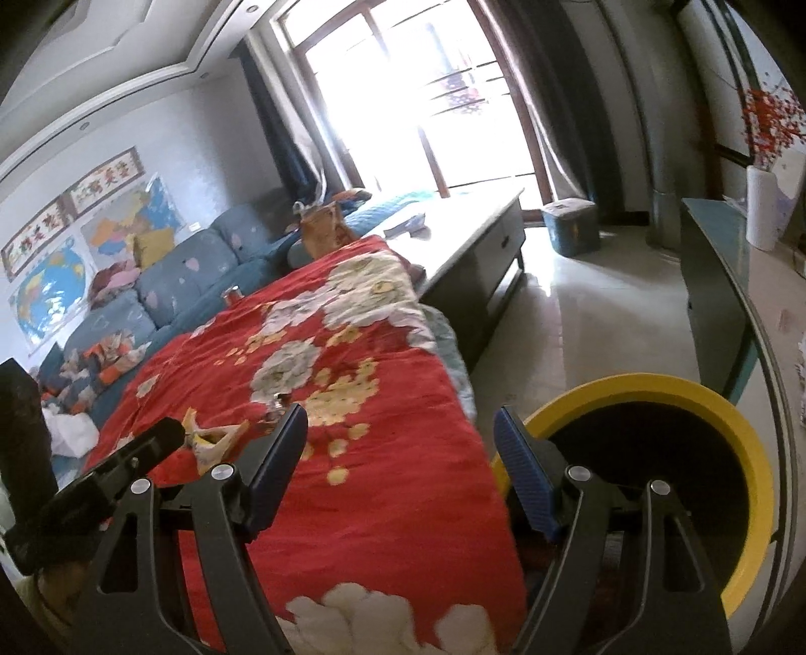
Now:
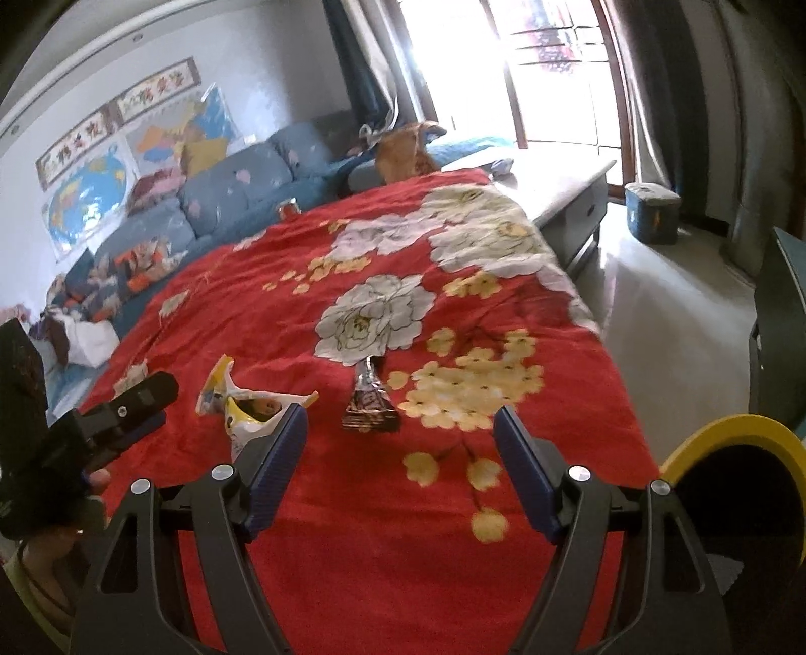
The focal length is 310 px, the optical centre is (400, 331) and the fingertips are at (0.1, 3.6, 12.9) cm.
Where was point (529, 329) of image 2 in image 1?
[374, 356]
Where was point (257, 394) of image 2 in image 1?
[212, 430]
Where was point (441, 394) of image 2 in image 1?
[318, 409]
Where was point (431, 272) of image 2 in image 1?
[320, 332]
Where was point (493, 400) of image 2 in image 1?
[347, 405]
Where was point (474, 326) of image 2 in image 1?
[341, 363]
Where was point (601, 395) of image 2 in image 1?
[419, 389]
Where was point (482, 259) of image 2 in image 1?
[353, 316]
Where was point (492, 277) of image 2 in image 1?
[355, 328]
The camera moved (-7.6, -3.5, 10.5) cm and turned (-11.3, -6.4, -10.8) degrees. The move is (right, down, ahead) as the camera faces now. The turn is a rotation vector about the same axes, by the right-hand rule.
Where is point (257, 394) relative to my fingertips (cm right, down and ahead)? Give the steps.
In image 1: (212, 430)
Lens distortion: too large to triangulate
Depth by eye ≈ 20.5 cm
Right of the camera ≈ -10.5 cm
Down from the camera ≈ 4.6 cm
Offset = (right, down, depth) − fingertips = (-10.5, 4.6, 20.5) − (0.1, 3.6, 12.9) = (-10.6, 1.0, 7.6) cm
Between the fingers? no
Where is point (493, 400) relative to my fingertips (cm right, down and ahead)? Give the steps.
In image 1: (347, 405)
Lens distortion: small
Without the rotation = (347, 405) rotated by (11.3, 6.4, 10.8) degrees = (376, 335)
Shift in x = 376 − 493 = -117 px
Pixels from centre = 376 − 400 = -24 px
Depth = (focal length × move right − pixels from centre × move ahead) / shift = (310 × (-7.6) − (-24) × 10.5) / (-117) = (-2356 − (-252)) / (-117) = -2104 / (-117) = 18.0 cm
Right of the camera ≈ 5.7 cm
Down from the camera ≈ 4.2 cm
Offset = (right, down, depth) − fingertips = (5.7, 4.2, 18.0) − (0.1, 3.6, 12.9) = (5.6, 0.6, 5.1) cm
Between the fingers? no
